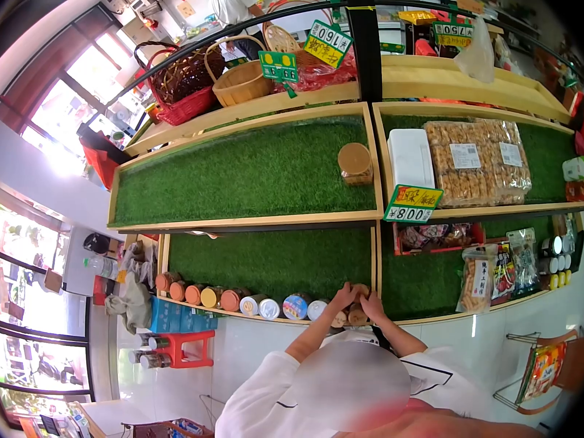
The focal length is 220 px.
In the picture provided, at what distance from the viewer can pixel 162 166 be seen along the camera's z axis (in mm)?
789

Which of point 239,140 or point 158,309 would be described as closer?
point 239,140

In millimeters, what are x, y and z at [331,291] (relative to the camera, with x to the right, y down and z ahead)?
(167, 304, 894)

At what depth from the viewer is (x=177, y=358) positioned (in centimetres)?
118.8

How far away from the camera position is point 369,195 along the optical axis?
55.6 cm

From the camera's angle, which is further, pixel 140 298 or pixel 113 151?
pixel 140 298

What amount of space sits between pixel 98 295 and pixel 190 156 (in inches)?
116.87

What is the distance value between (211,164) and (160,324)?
41.15 inches

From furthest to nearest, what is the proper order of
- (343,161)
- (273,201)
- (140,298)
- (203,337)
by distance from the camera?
(203,337), (140,298), (273,201), (343,161)

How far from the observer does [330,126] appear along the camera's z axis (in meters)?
0.607

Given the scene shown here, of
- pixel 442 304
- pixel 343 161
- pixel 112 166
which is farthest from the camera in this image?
pixel 112 166

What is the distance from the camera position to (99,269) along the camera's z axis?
5.696 ft

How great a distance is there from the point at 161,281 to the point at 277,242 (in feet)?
2.201

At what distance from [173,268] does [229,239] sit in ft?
1.365

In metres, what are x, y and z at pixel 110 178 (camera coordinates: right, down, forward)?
(-0.925, -0.211, 0.858)

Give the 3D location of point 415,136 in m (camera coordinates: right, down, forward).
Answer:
(0.294, -0.194, 0.445)

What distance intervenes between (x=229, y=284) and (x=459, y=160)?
1.041 metres

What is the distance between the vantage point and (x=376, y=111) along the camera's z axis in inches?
21.04

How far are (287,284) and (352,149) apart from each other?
0.691 metres

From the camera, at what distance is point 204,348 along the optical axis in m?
1.460

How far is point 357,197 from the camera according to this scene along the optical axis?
569 millimetres

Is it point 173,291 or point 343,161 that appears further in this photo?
point 173,291

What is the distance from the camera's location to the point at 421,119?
0.535 m
